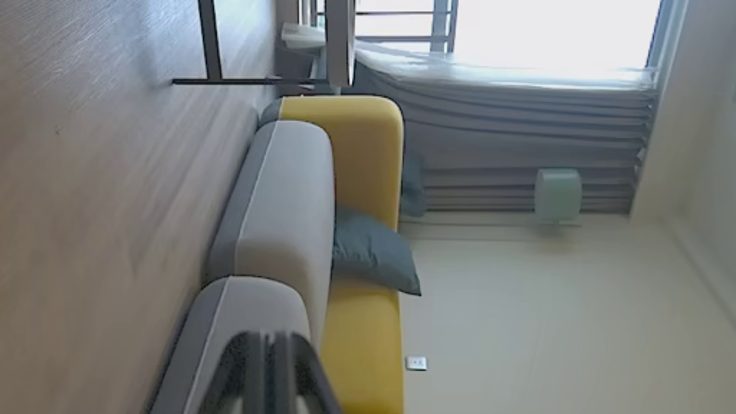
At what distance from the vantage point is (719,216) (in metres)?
3.805

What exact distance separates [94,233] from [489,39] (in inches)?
124.23

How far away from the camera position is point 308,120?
10.197 ft

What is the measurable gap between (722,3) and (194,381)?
3.261 meters

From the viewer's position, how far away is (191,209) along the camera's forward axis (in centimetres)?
197.2

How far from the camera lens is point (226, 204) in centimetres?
241.0

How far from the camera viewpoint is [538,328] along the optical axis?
10.909ft

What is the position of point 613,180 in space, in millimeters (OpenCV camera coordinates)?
(1370, -143, 4199)

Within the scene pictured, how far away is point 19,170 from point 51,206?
0.384 feet

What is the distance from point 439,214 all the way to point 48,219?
3316 mm

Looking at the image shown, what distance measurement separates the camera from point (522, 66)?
402.5cm

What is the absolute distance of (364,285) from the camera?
293.4 cm

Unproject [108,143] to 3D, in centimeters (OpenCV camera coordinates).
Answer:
(-50.8, -12.5, 133.3)

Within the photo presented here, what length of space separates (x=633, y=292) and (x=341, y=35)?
270.0 centimetres

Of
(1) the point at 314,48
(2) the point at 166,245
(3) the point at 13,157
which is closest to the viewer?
(3) the point at 13,157

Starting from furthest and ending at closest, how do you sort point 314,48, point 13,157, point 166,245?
point 314,48
point 166,245
point 13,157

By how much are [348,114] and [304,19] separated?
0.989 m

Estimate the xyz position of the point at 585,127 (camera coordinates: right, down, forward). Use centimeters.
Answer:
(116.8, -42.9, 405.1)

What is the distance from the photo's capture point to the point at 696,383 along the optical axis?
304.7 cm

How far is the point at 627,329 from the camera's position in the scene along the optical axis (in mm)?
3347

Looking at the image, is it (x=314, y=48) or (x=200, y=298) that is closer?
(x=200, y=298)
